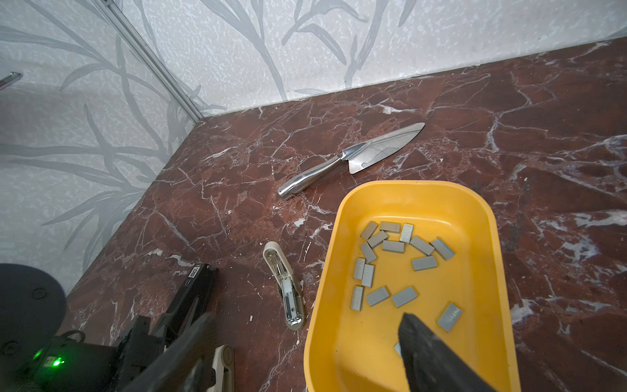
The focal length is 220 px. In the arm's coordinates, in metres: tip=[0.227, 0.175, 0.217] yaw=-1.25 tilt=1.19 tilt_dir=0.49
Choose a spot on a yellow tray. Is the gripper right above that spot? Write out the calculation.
Yellow tray: at (417, 185)
Going straight down, the gripper lands at: (375, 365)
Offset right in the picture ≈ 0.095 m
Offset up in the picture ≈ 0.166 m
Picture right, in the arm's axes = (cos(yaw), sin(yaw)) = (cos(-1.25), sin(-1.25)) = (0.315, -0.949)
Picture up, in the arm's axes = (-sin(yaw), cos(yaw)) = (0.949, 0.315)
Move = offset right * picture right + offset up * picture up = 0.095 * (0.315, -0.949) + 0.166 * (0.949, 0.315) = (0.187, -0.038) m
Target = tip + move = (0.227, 0.175) + (0.187, -0.038) = (0.414, 0.137) m
Length of the move = sqrt(0.187^2 + (-0.038)^2) = 0.191 m
Lined up (within 0.02 m)? 0.191 >= 0.02, so no
